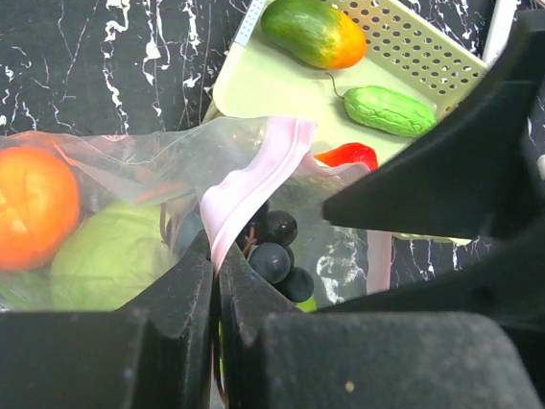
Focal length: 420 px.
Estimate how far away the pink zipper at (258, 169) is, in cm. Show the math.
Real size ≈ 4.6 cm
Endpoints: (208, 235), (297, 119)
Size in the image = √((297 − 208)² + (235 − 119)²) = 146 px
Depth = focal length × real size ÷ size in the image = 420 × 4.6 ÷ 146 = 13.2 cm
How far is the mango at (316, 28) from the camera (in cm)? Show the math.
Real size ≈ 6.3 cm
Endpoints: (298, 60), (330, 5)
Size in the image = √((330 − 298)² + (60 − 5)²) = 64 px
Depth = focal length × real size ÷ size in the image = 420 × 6.3 ÷ 64 = 41.3 cm
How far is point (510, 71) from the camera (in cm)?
14.4
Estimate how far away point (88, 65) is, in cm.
39.0
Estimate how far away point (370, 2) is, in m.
0.431
